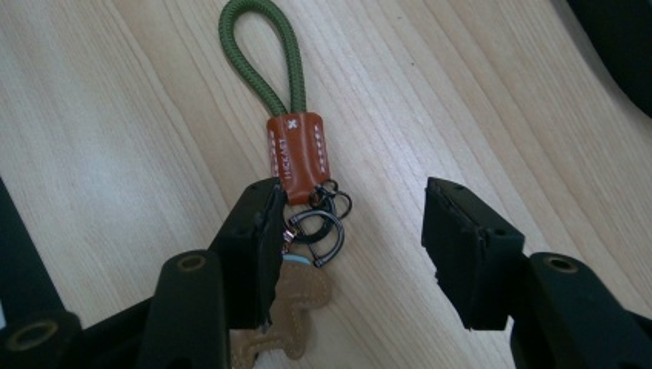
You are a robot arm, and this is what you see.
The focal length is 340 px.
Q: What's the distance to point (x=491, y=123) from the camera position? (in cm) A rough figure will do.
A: Approximately 16 cm
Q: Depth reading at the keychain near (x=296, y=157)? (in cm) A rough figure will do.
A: Approximately 15 cm
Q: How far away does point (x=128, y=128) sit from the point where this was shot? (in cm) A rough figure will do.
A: Approximately 16 cm
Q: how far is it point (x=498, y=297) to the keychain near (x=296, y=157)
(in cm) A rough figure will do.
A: Approximately 10 cm
